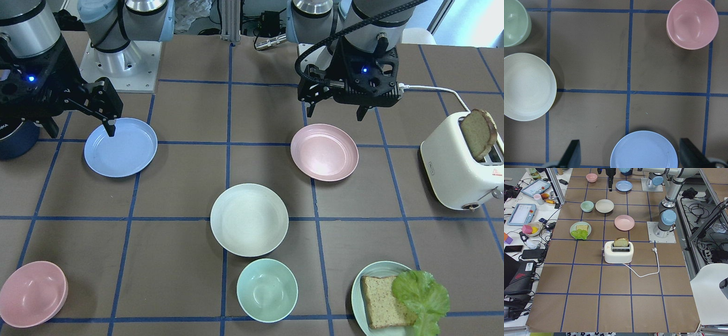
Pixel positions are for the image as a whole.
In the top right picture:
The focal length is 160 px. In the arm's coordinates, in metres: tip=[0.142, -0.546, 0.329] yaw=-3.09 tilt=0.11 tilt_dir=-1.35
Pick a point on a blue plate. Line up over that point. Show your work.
Blue plate: at (643, 149)
Spot straight below the gripper: (623, 103)
Offset right in the image: about 0.060 m
Offset up in the image: about -0.145 m
Image right, in the arm's axes = (cos(yaw), sin(yaw)) = (cos(-3.09), sin(-3.09)) = (-0.999, -0.052)
Image up, in the arm's axes = (-sin(yaw), cos(yaw)) = (0.052, -0.999)
Move = offset right * image right + offset up * image up = 0.060 * (-0.999, -0.052) + (-0.145) * (0.052, -0.999) = (-0.067, 0.142) m
Goal = tip + move = (0.142, -0.546) + (-0.067, 0.142) = (0.075, -0.404) m
Distance to move = sqrt((-0.067)^2 + 0.142^2) = 0.157 m
Lined up already (within 0.02 m)? 0.157 >= 0.02, so no
